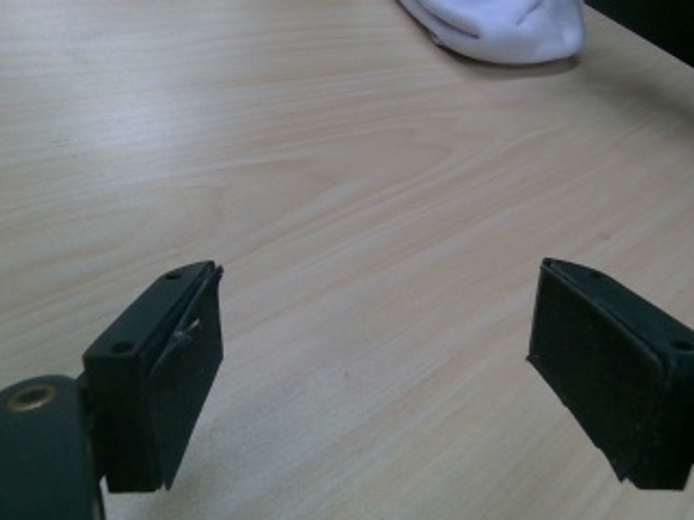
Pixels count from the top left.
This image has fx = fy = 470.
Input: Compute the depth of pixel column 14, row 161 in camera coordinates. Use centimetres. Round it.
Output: I'd estimate 17 cm.
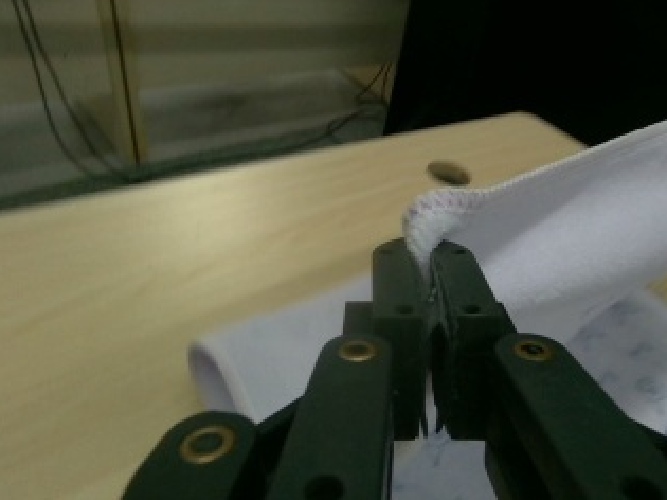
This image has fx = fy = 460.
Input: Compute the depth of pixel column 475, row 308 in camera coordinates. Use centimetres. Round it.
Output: I'd estimate 8 cm.
